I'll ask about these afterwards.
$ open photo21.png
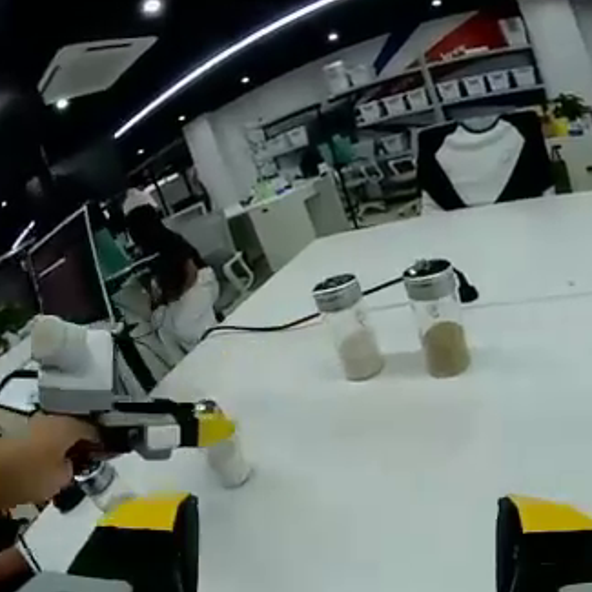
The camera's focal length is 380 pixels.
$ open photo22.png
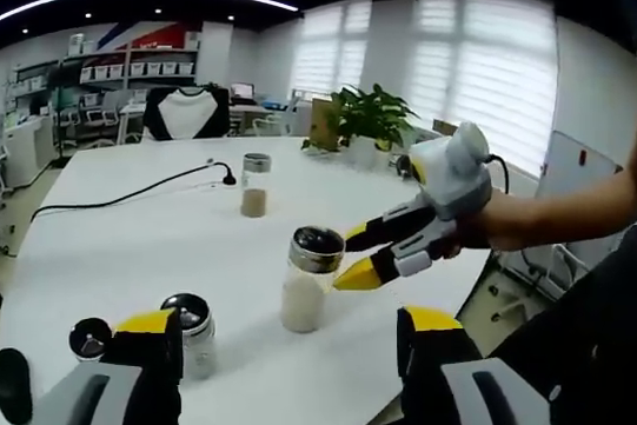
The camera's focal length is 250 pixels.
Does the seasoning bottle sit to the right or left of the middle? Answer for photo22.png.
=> left
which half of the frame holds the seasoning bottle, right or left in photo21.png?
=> right
